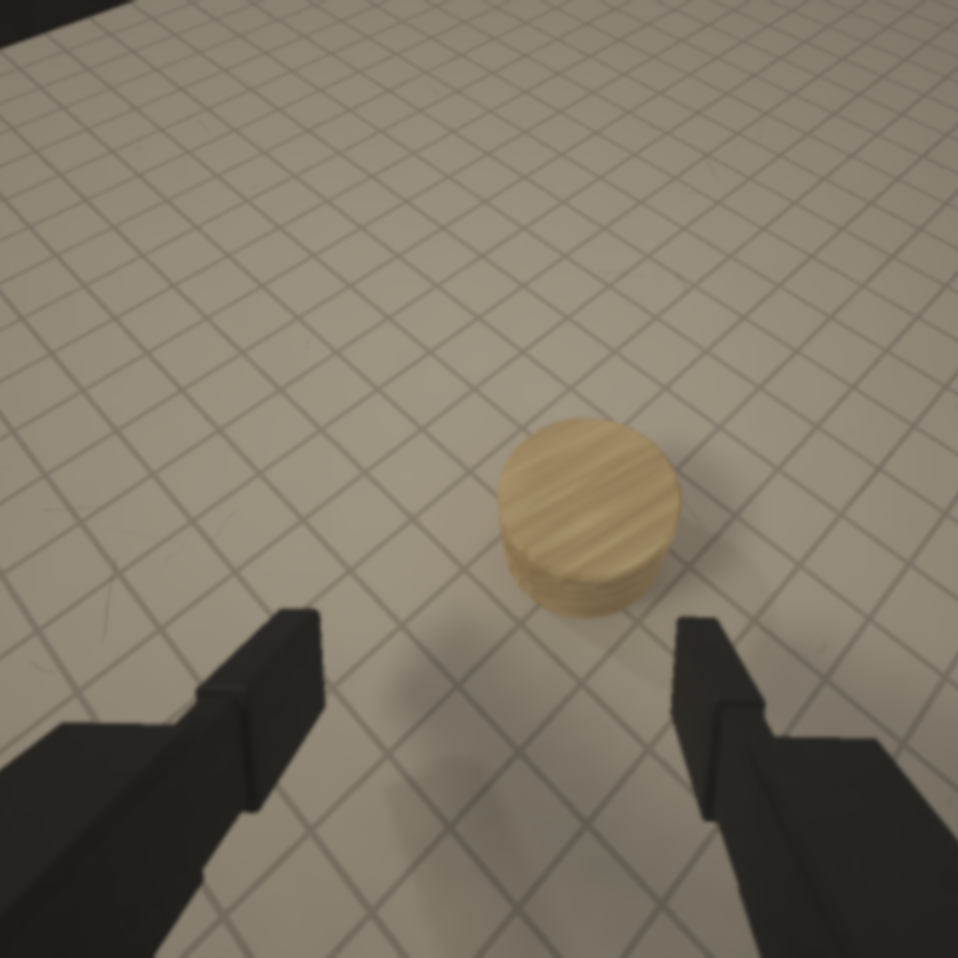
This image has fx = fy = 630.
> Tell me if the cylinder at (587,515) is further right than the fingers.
Yep.
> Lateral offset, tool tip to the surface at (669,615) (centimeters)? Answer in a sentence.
The horizontal offset in the image from the tool tip to the surface at (669,615) is 3.8 centimeters to the right.
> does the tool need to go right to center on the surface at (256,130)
Nope.
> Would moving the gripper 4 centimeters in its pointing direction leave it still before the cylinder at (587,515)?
Nope.
